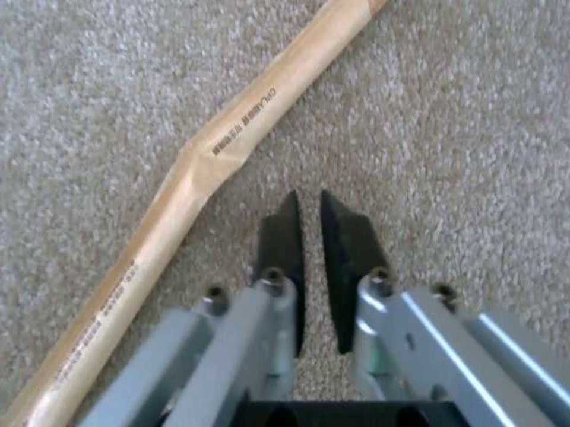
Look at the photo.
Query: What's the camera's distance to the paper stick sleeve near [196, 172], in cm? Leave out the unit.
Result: 11.5
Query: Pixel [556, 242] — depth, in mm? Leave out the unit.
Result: 124
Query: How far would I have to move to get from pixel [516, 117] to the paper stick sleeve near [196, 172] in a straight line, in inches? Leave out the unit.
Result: 5.8
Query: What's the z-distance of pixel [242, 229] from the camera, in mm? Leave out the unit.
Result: 124
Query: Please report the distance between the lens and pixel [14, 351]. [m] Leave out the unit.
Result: 0.110
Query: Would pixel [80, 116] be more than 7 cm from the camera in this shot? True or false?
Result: true
